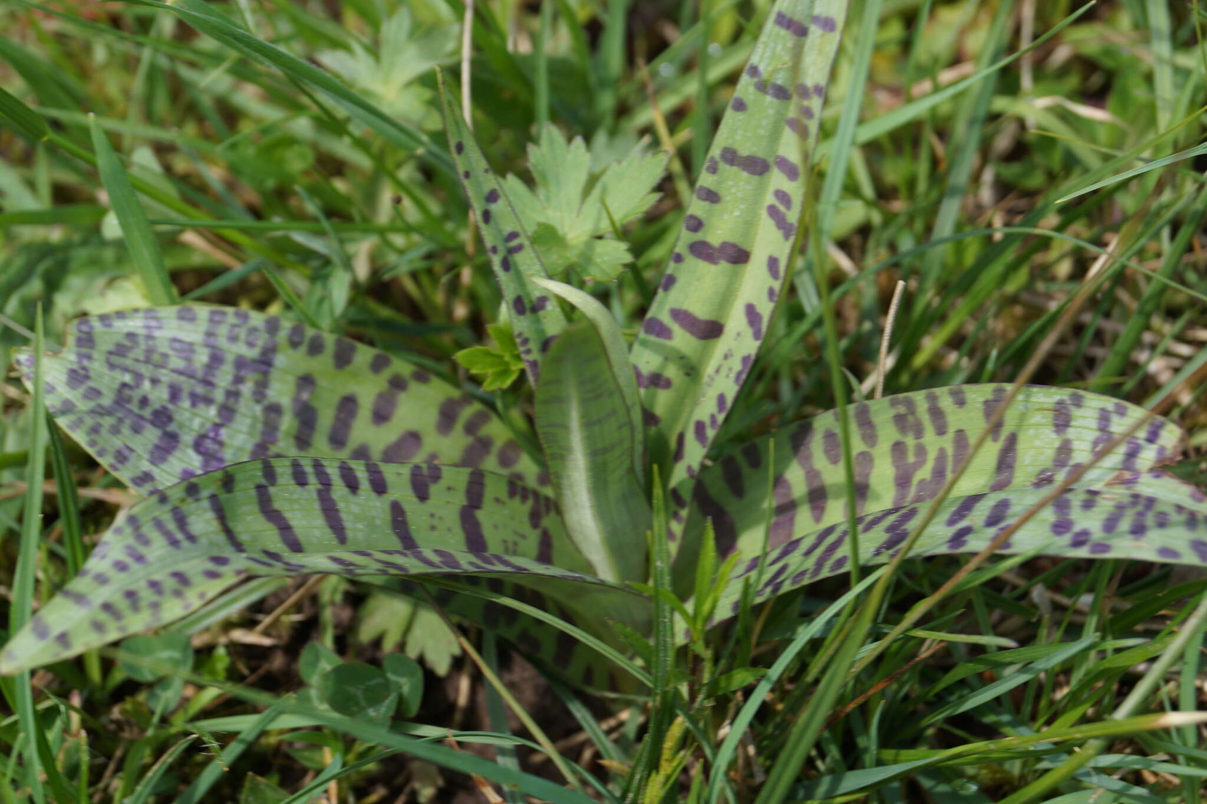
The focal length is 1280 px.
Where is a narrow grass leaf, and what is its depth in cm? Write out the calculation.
Position in the image: (132, 221)
Endpoints: (91, 115), (168, 303)
Size in the image = √((168 − 91)² + (303 − 115)²) = 203 px
Real size ≈ 3.5 cm
Distance from the camera = focal length × real size / size in the image = 1280 × 3.5 / 203 = 22.1 cm
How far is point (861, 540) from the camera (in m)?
0.180
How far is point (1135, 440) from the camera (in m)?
0.181
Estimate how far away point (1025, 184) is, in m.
0.296
